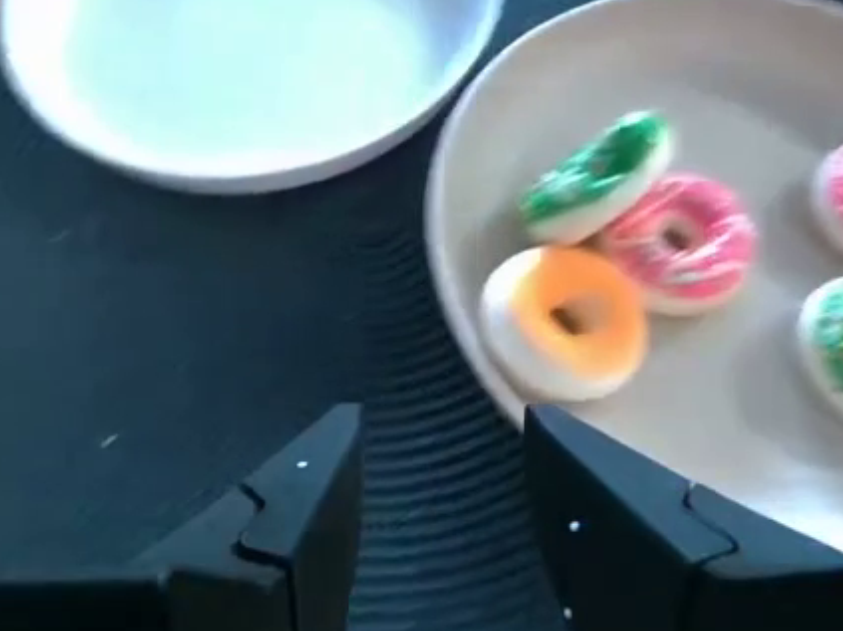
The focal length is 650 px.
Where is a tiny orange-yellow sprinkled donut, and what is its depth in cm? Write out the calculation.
Location: (564, 315)
Endpoints: (483, 324), (646, 324)
Size in the image = 646 - 483 = 163 px
Real size ≈ 4.9 cm
Distance = focal length × real size / size in the image = 650 × 4.9 / 163 = 19.5 cm
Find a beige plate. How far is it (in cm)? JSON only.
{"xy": [776, 74], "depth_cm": 23.7}
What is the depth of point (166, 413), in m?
0.205
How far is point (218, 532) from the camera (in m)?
0.064
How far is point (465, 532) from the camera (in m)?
0.186
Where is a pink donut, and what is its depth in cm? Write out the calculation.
Location: (680, 243)
Endpoints: (647, 194), (728, 297)
Size in the image = √((728 - 647)² + (297 - 194)²) = 131 px
Real size ≈ 4.1 cm
Distance = focal length × real size / size in the image = 650 × 4.1 / 131 = 20.3 cm
